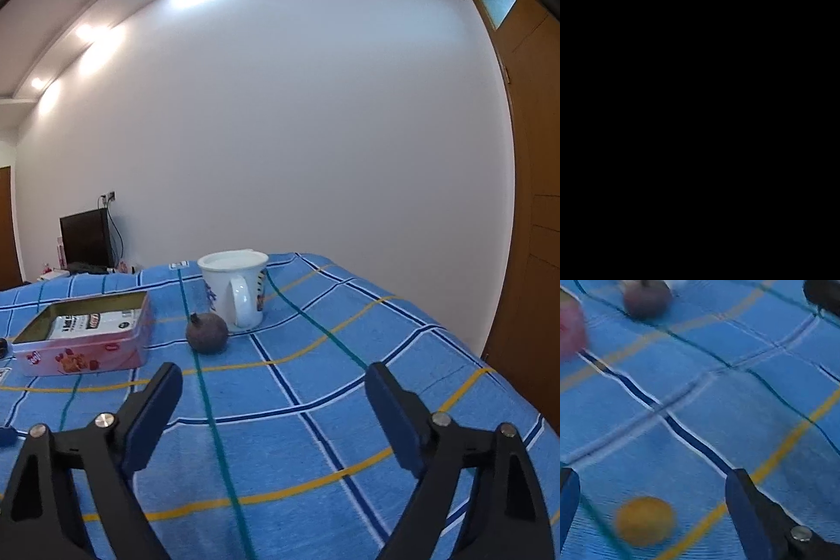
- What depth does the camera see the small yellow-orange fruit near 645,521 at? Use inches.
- 5.3 in, roughly.
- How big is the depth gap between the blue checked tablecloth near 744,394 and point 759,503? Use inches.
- 5.2 in behind.
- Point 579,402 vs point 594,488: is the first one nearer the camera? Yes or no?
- no
